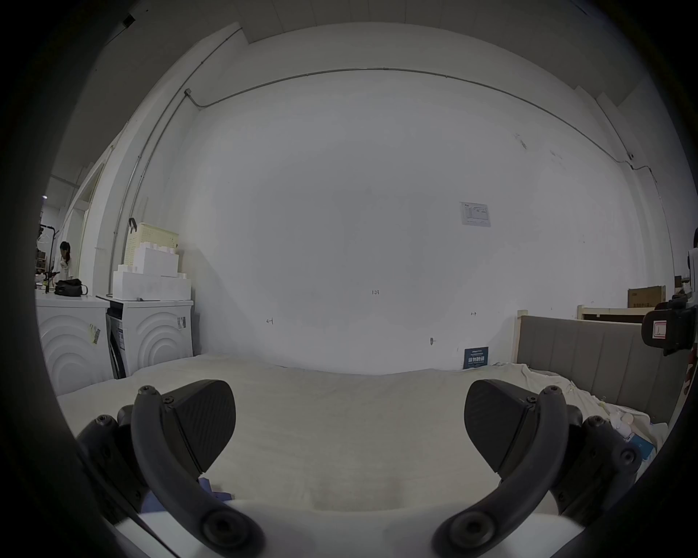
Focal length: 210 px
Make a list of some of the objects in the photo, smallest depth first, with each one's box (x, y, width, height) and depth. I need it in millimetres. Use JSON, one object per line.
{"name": "blue sign card", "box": [463, 347, 26, 22], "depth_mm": 1066}
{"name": "white paper notice", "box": [461, 202, 30, 25], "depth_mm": 1138}

